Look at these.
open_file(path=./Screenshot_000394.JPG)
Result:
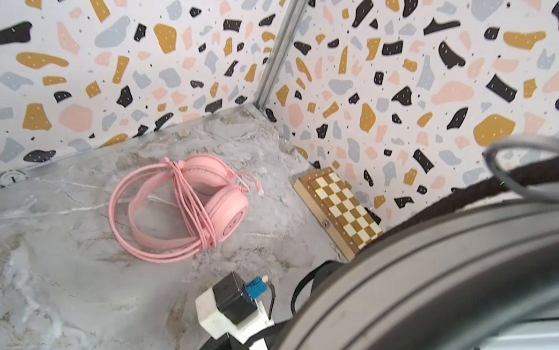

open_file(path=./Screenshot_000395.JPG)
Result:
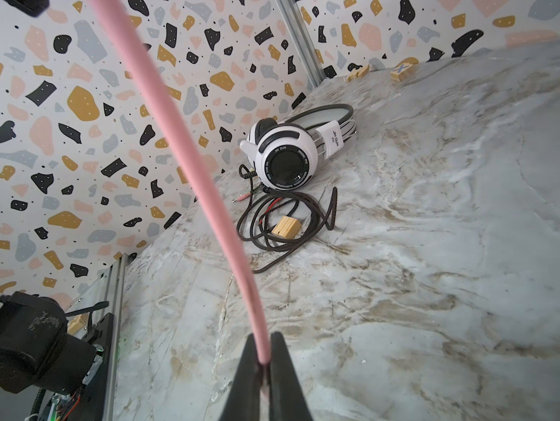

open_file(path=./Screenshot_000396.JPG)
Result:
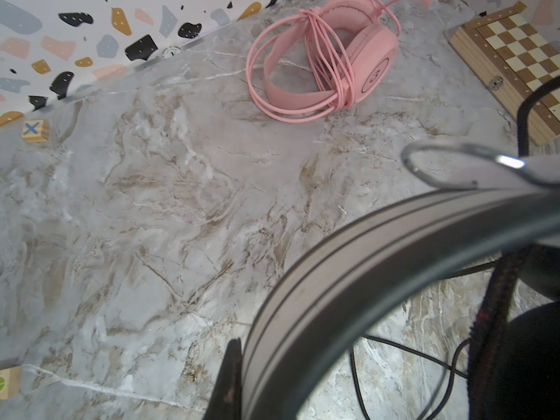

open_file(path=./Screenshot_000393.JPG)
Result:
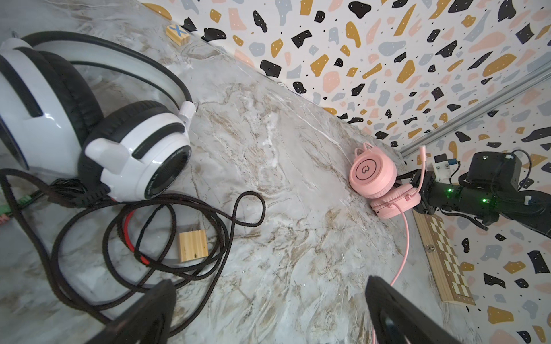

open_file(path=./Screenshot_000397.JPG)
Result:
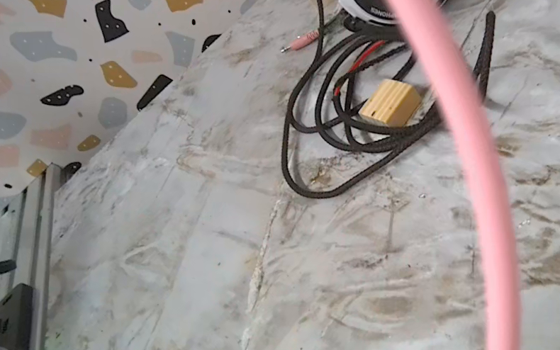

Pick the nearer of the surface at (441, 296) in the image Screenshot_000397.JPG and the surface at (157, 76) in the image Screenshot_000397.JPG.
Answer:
The nearer one is the surface at (441, 296) in the image Screenshot_000397.JPG.
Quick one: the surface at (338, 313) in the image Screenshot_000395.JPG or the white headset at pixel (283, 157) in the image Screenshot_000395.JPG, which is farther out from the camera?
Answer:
My answer is the white headset at pixel (283, 157) in the image Screenshot_000395.JPG.
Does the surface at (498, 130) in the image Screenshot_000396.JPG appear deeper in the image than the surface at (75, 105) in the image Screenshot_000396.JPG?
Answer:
Yes.
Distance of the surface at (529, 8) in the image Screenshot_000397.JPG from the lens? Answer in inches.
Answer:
That's 11.0 inches.
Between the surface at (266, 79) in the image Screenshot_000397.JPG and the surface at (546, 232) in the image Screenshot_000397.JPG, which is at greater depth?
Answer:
Probably the surface at (266, 79) in the image Screenshot_000397.JPG.
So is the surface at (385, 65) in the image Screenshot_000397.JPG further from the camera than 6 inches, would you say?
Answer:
Yes.
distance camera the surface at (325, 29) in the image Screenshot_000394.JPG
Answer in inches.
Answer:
Estimated at 31.1 inches.
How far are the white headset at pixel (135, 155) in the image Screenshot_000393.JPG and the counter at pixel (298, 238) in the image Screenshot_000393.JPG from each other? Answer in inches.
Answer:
Straight line: 10.1 inches.
